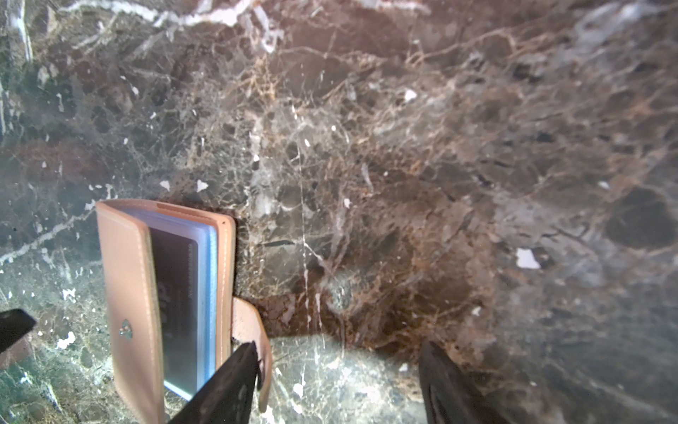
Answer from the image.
left/right shift for the card holder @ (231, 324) ... left by 5.8 centimetres
the card holder along-axis distance ahead of gripper ... 2.9 centimetres
